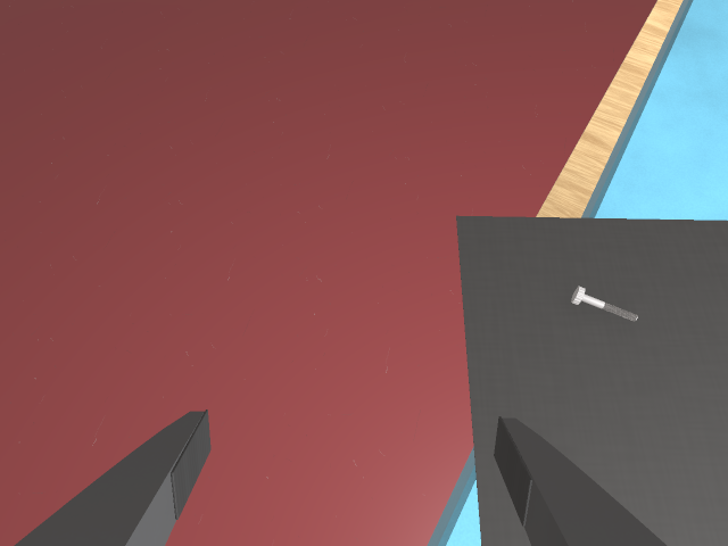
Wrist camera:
From this vantage point, how far off is pixel (662, 465)?
Answer: 16.2 cm.
Is the bolt at pixel (601, 304) nearer to the camera than pixel (457, 55), or the other way round?
Answer: The bolt at pixel (601, 304).
What's the distance from my viewpoint to pixel (680, 121)?
Answer: 23.5 cm.
Depth-wise, which is further back, pixel (192, 348) or pixel (302, 54)?
Answer: Pixel (302, 54).
How far away does pixel (557, 158) sit from the point where this was shot?
Answer: 115.7 cm.
Can you measure pixel (557, 158) to the bolt at pixel (601, 304)?
Answer: 108.7 cm.
For this image, determine the depth of pixel (2, 66).
Answer: 132.7 cm.
Tell me how far it is between pixel (302, 54) and pixel (192, 348).
Answer: 88.9 cm.
